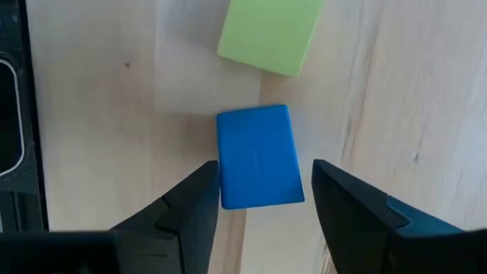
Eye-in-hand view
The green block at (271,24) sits 5.4 cm from the gripper's fingertips.
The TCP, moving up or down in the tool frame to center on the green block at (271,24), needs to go 5.2 cm up.
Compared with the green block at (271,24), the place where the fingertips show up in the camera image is lower.
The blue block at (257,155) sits 0.8 cm from the gripper's fingertips.
